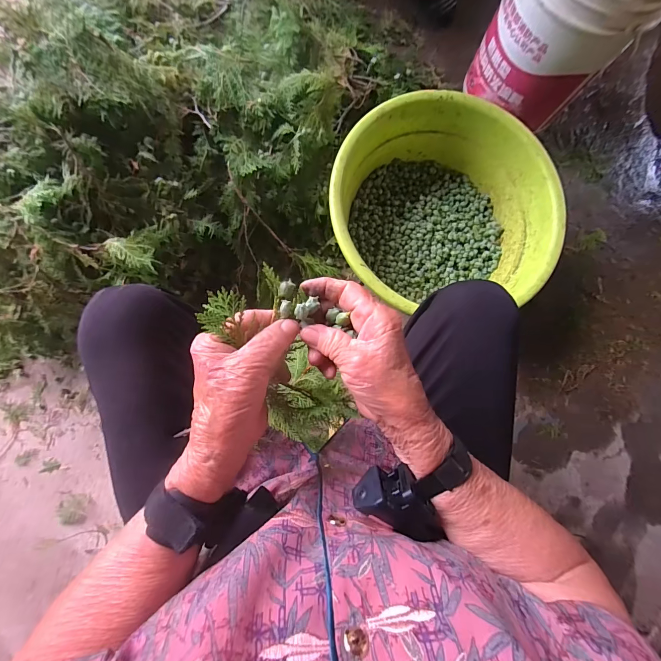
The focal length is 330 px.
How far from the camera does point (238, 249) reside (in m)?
0.659

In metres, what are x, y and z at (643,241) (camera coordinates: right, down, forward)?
(0.694, -0.198, 0.735)

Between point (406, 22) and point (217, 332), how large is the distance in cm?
101.2

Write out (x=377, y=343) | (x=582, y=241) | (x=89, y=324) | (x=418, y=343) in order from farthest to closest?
(x=582, y=241)
(x=418, y=343)
(x=89, y=324)
(x=377, y=343)

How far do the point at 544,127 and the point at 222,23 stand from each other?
30.21 inches

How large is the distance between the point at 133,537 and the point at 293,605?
0.400 ft

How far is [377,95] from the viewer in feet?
2.167

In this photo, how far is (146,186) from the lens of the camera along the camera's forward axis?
57.9 cm

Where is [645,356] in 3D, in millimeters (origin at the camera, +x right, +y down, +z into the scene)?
(649, 54, 682)

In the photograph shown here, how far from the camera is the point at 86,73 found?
0.507m

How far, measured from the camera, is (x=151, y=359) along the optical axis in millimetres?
375

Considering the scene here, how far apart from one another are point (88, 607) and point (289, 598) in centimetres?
13.5

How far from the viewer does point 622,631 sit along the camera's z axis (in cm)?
19.5

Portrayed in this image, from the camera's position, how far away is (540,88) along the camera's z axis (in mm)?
676

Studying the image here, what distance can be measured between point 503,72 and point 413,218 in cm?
34.7

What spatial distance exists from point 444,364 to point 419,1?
3.173 ft

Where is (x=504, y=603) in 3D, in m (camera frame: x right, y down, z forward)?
(0.112, 0.176, 0.214)

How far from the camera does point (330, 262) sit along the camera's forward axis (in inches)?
29.31

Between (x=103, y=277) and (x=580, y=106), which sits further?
(x=580, y=106)

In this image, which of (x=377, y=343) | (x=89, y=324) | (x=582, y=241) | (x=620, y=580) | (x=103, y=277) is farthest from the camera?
(x=582, y=241)

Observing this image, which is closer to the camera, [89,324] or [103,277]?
[89,324]

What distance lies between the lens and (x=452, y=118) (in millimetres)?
656

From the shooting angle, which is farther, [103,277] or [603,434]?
[603,434]
